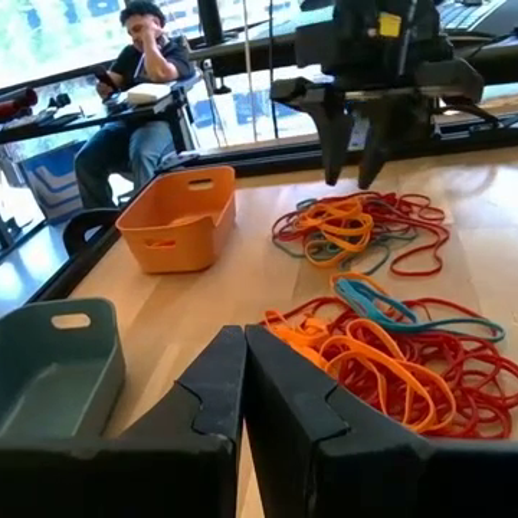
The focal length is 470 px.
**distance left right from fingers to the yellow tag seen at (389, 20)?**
right: 13.4 centimetres

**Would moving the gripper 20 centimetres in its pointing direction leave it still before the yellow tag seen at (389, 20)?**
yes

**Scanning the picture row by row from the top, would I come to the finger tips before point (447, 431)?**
yes

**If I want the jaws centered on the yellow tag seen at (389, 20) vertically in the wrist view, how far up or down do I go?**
up: 11.0 centimetres

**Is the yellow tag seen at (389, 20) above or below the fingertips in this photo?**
above

